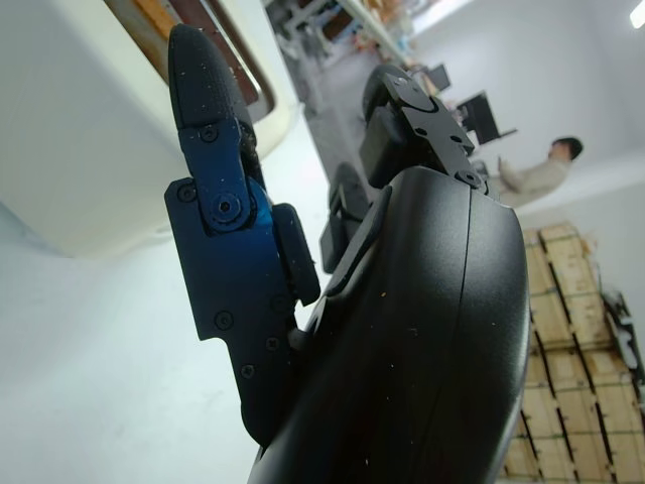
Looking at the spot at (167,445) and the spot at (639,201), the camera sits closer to the spot at (167,445).
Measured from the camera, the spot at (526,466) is 2.39 metres away.
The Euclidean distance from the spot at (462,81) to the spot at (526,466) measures 3.54 metres.
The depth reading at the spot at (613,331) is 2.05 metres.
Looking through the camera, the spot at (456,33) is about 3.07 metres away.
